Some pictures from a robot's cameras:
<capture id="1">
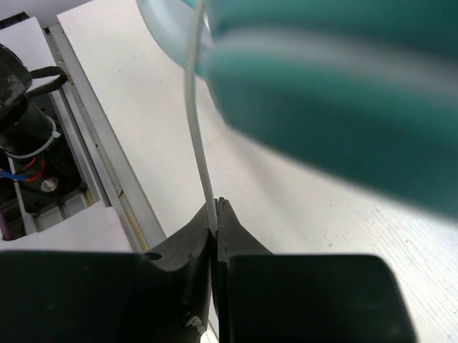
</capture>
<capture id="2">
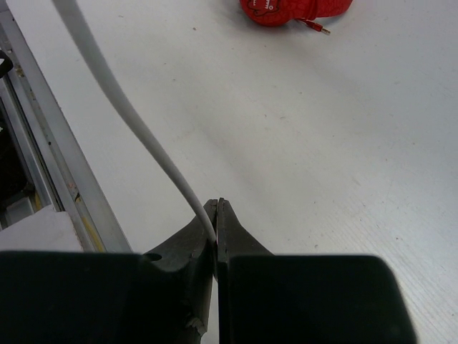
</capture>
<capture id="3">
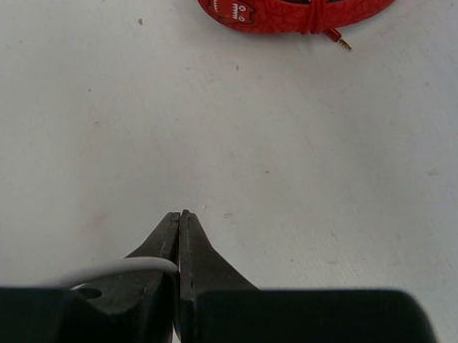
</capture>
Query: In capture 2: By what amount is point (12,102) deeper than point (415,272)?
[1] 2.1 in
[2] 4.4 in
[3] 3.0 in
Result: [2]
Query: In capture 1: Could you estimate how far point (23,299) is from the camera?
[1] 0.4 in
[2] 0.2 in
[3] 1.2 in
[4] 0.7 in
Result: [3]
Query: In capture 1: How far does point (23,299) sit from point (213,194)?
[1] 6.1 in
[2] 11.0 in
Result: [2]
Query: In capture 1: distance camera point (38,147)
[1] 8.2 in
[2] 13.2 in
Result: [2]
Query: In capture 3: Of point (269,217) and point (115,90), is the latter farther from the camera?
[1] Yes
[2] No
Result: [1]
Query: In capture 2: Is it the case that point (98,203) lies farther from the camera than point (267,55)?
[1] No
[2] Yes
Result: [1]
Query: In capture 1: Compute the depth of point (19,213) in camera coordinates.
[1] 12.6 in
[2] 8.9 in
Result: [1]
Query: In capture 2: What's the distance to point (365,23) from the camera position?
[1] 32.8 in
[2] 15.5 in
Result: [2]
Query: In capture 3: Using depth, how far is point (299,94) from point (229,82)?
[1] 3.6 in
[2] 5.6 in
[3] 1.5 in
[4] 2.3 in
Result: [4]
